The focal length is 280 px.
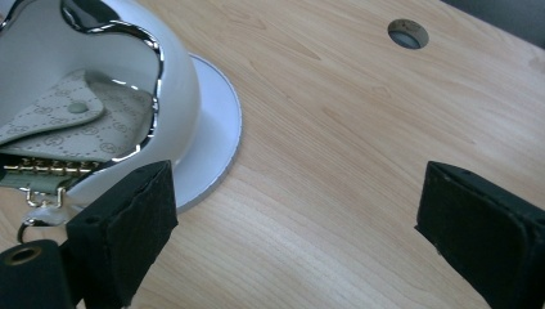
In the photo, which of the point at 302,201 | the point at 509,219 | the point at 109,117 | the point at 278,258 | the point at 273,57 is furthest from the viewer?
the point at 273,57

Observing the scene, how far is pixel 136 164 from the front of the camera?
150 mm

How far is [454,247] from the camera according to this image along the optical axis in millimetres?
79

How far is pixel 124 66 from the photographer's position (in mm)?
218

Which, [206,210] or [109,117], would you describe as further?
[206,210]

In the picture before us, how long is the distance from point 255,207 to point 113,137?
4.55 inches

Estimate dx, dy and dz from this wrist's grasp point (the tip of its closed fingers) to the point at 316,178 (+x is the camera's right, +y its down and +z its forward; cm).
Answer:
(3.0, 1.4, 13.2)

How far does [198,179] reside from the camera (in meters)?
0.221

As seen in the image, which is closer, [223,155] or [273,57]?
[223,155]

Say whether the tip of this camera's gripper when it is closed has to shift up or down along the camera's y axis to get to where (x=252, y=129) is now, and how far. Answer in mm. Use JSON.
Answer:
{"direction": "up", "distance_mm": 29}

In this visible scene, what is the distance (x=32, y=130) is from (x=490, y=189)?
7.79 inches

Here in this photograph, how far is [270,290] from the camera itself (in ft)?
0.673

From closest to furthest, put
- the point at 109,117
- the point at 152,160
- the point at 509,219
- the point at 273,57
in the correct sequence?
1. the point at 509,219
2. the point at 152,160
3. the point at 109,117
4. the point at 273,57

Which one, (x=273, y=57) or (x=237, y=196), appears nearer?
(x=237, y=196)

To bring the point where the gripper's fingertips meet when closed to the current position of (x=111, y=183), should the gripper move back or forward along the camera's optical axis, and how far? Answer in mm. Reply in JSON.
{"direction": "forward", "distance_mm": 35}

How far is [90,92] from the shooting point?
188 millimetres

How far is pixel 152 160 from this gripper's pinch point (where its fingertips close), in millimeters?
88

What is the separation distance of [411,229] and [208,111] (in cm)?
20.2

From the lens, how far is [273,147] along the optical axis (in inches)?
9.96

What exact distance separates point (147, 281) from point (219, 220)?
66 mm

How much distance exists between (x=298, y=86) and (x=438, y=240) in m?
0.223

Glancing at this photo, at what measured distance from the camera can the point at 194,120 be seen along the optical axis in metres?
0.180

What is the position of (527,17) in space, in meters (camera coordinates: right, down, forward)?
(0.359, -0.192, 0.392)

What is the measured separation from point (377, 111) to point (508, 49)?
0.210m

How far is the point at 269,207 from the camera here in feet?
0.754

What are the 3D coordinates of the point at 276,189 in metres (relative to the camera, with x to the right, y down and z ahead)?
(0.004, 0.030, 0.237)

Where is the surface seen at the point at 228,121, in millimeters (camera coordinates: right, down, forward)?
(-38, -28, 245)
